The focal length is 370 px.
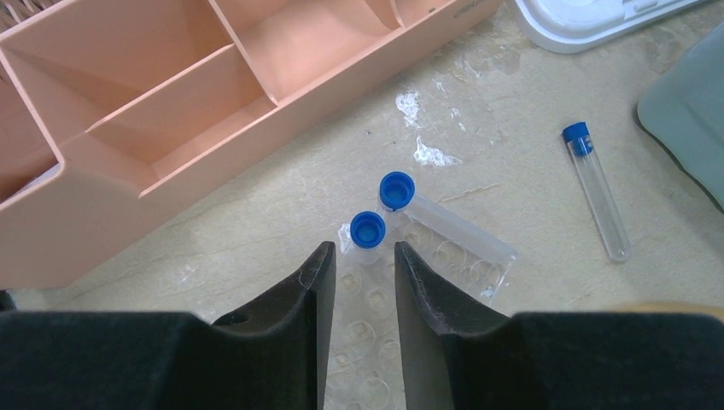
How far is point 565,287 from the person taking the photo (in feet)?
0.702

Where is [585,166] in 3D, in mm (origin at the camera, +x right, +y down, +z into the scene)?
(133, -28, 227)

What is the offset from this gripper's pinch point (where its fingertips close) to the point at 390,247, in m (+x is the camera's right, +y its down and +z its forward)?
(0.014, 0.006, 0.067)

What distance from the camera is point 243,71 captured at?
0.188 metres

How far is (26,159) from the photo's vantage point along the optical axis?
7.67 inches

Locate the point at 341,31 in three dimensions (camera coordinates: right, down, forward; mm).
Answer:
(-16, -103, 212)

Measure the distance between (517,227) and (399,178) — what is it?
4.64 inches

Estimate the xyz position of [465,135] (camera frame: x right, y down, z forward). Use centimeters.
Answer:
(6.0, -4.7, 22.9)

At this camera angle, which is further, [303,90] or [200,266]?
[200,266]

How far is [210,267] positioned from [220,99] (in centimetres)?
9.5

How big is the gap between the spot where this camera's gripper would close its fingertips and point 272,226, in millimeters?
88

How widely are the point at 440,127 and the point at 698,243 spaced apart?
16.9cm

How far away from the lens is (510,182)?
225 millimetres

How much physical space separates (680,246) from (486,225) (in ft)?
0.384

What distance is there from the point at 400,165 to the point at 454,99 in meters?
0.055

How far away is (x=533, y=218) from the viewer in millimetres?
221

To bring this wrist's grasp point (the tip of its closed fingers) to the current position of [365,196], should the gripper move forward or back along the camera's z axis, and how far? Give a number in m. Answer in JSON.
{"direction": "forward", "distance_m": 0.072}

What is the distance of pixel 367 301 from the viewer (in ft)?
0.693

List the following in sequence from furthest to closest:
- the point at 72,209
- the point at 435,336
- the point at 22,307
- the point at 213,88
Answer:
1. the point at 22,307
2. the point at 213,88
3. the point at 72,209
4. the point at 435,336

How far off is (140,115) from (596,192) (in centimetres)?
25.3

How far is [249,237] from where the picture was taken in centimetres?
21.7

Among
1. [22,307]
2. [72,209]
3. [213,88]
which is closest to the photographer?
[72,209]

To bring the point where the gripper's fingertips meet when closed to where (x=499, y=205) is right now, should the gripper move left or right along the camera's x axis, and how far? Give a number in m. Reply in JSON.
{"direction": "right", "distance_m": 0.080}

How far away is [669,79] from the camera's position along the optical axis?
203 millimetres

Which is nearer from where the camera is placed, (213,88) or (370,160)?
(213,88)

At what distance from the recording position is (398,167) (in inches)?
8.87

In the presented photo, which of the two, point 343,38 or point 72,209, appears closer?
point 72,209
